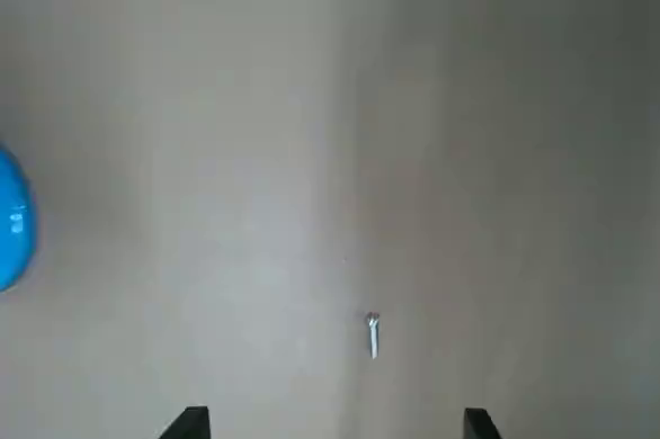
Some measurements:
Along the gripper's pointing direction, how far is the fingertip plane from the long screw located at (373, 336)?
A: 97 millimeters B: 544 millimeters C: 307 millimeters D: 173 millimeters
D
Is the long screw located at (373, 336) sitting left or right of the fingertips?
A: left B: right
B
